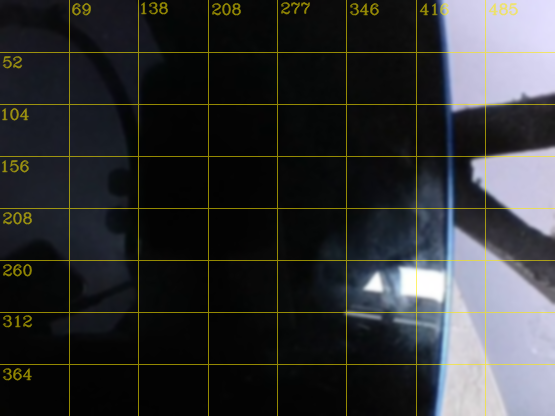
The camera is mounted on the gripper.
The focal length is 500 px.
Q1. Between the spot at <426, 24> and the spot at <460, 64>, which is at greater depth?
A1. spot at <460, 64>

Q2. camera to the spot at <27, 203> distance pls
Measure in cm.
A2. 6.0

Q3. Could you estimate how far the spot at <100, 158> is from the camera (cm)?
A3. 6.1

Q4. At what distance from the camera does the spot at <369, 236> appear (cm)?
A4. 6.7

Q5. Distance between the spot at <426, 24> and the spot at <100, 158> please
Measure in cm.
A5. 4.7

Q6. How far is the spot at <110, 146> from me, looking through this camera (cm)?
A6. 6.1

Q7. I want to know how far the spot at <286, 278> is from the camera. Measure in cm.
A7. 6.6

